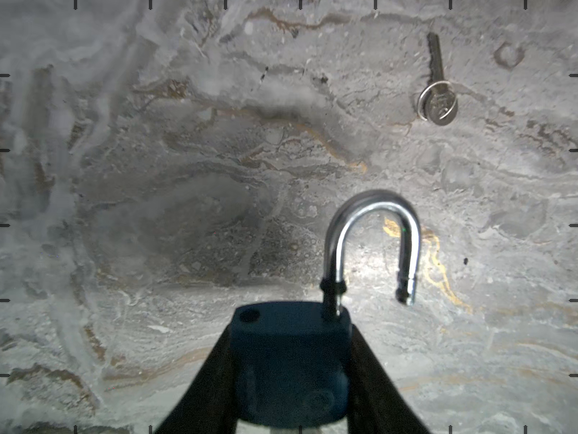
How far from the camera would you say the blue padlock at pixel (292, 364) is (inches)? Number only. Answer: 2.9
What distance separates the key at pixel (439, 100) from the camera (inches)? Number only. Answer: 4.4
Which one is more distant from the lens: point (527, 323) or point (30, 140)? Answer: point (527, 323)
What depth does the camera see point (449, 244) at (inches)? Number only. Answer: 5.2
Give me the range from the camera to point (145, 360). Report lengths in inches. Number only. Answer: 5.9
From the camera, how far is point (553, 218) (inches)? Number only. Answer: 5.1
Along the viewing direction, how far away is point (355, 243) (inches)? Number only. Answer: 5.2
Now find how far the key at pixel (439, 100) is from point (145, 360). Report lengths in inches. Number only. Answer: 8.2
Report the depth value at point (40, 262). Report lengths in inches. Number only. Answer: 5.3
